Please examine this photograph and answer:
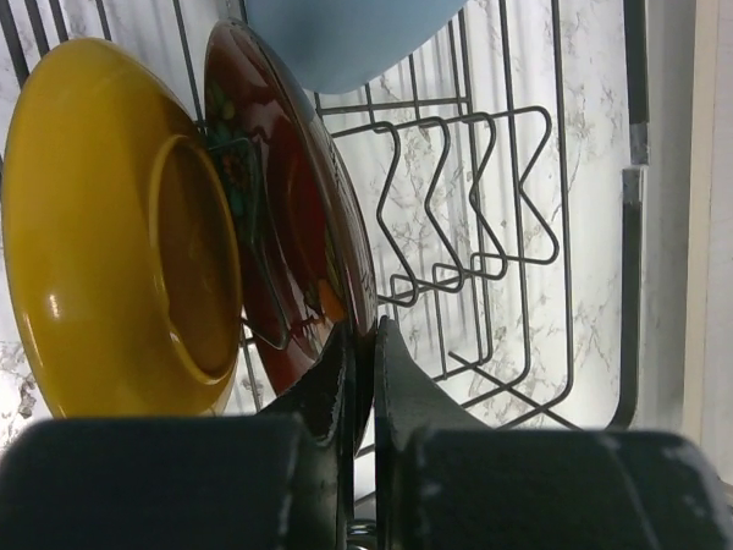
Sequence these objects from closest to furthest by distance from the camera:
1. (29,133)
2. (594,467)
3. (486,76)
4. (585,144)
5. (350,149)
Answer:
(594,467) → (29,133) → (350,149) → (486,76) → (585,144)

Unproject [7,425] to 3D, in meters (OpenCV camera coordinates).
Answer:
(-0.164, 0.069, 0.218)

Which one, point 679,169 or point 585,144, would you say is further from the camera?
point 679,169

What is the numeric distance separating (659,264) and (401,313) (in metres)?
0.30

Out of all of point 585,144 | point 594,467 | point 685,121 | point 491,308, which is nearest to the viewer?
point 594,467

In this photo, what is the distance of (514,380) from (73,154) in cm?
34.2

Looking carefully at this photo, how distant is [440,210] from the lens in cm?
32.0

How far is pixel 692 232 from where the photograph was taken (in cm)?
38.1

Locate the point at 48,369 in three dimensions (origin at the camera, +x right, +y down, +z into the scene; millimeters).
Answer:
(-70, 21, 105)

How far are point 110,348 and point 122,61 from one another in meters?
0.09

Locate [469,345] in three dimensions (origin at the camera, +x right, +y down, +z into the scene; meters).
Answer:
(0.075, 0.051, 0.349)

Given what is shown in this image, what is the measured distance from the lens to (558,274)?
387mm

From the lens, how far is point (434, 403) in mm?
84

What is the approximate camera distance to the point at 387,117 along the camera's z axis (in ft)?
0.95

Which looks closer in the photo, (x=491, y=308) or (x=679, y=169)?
(x=491, y=308)

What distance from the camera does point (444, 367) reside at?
339mm

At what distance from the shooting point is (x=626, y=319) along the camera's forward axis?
255 mm

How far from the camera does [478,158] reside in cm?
32.9

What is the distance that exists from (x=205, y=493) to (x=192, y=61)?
24.6cm

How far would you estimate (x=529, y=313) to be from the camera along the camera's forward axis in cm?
37.5

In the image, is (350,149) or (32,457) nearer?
(32,457)

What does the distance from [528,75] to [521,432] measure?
360 millimetres

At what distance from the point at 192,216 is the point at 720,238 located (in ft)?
1.34
